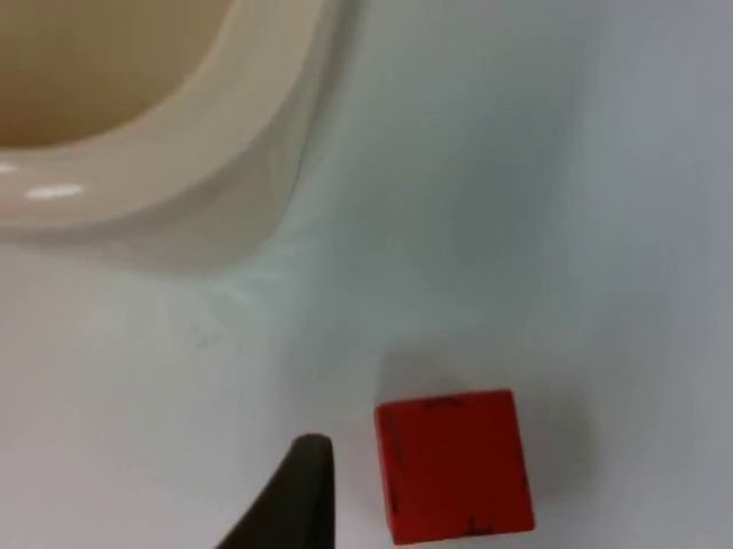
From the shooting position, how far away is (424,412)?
0.243 m

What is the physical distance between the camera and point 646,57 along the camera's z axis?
12.85 inches

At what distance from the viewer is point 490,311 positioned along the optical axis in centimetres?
29.8

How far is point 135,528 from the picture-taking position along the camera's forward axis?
277 millimetres

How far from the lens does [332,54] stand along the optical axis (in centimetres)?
32.4

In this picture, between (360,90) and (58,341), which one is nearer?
(58,341)

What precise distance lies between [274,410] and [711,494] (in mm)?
179

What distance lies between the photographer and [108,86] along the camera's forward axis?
1.036ft

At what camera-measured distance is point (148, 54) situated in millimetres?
322

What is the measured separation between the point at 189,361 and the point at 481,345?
0.123m

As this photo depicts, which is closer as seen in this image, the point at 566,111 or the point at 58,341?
the point at 58,341

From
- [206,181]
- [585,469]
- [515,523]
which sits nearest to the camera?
[206,181]

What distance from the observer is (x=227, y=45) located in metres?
0.177

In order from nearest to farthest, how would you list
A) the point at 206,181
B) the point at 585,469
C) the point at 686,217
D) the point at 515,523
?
the point at 206,181 → the point at 515,523 → the point at 585,469 → the point at 686,217

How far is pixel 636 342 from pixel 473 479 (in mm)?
106

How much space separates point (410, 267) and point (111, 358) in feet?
0.431

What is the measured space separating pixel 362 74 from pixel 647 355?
0.579 ft

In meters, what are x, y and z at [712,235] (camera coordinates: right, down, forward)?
(0.151, -0.026, 0.307)

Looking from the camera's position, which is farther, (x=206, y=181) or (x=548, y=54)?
(x=548, y=54)

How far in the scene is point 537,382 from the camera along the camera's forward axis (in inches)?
11.46

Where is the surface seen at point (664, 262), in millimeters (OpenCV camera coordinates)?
(129, -14, 304)

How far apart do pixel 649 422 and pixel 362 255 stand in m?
0.137

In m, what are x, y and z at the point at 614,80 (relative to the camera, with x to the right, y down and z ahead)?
(0.114, -0.099, 0.323)
